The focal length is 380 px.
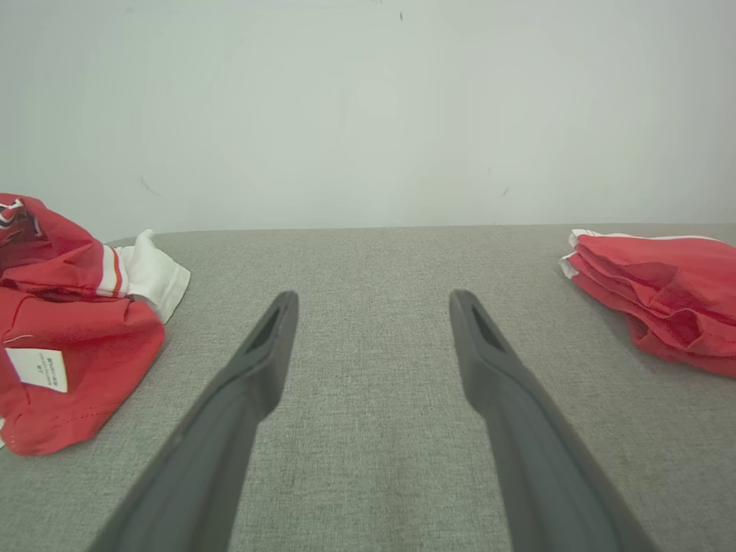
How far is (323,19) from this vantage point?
1.689ft

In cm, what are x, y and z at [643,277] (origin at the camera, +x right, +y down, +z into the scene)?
(20.0, 0.1, 25.9)

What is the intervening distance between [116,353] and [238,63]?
46.9cm

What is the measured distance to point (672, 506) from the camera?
169 mm

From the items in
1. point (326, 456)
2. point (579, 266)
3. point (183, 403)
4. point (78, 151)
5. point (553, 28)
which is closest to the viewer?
point (326, 456)

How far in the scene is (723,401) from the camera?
0.712 ft

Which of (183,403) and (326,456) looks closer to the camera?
(326,456)

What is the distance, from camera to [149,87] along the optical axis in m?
0.541

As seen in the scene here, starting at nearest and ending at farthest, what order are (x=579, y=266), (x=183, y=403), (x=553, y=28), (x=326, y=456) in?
(x=326, y=456) < (x=183, y=403) < (x=579, y=266) < (x=553, y=28)

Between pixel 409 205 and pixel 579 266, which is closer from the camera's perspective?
pixel 579 266

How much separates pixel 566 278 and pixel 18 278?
423 millimetres

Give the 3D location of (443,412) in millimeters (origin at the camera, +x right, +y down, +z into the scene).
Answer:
(46, 82, 216)

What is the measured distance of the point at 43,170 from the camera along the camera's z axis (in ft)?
1.903

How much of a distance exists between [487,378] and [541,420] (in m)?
0.016

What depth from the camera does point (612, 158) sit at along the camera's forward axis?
0.607m

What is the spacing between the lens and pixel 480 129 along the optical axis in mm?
585

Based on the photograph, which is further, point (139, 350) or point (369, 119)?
point (369, 119)

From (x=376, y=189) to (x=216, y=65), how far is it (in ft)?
0.973

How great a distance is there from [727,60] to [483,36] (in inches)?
15.46

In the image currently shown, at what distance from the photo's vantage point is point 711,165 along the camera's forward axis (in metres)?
0.613

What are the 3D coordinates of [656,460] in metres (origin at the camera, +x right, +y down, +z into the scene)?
(0.159, 0.101, 0.189)

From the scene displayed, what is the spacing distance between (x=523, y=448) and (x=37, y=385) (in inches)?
10.38

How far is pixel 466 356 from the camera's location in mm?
91
